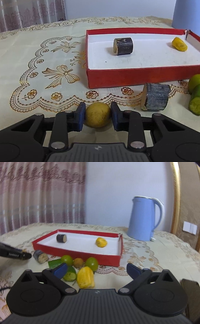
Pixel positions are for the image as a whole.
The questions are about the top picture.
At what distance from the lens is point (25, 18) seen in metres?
0.800

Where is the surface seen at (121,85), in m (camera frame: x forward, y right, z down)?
(0.206, 0.033, 0.007)

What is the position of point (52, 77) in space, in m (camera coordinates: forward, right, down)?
(0.232, -0.086, -0.006)

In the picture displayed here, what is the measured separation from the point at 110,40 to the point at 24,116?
0.273 meters

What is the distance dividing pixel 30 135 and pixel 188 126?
17.7 centimetres

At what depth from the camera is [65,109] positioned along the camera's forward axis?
177 mm

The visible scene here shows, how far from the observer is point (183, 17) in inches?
16.61

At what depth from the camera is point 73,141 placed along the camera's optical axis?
13.9 centimetres

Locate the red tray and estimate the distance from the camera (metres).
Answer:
[153, 77], 0.200 metres

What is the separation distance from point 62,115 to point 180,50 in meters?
0.328

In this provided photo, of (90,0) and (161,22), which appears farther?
(90,0)

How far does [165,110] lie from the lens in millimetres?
169

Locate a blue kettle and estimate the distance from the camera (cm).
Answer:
[193,7], 37.4 cm

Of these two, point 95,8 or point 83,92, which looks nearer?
point 83,92

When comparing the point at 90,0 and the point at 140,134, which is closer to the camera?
the point at 140,134

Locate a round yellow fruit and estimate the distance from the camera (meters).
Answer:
(97, 116), 0.131 meters

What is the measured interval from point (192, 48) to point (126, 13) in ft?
3.120

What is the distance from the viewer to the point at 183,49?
29.4 centimetres

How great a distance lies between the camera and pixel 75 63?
10.49 inches

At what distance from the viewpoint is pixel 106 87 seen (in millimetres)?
209
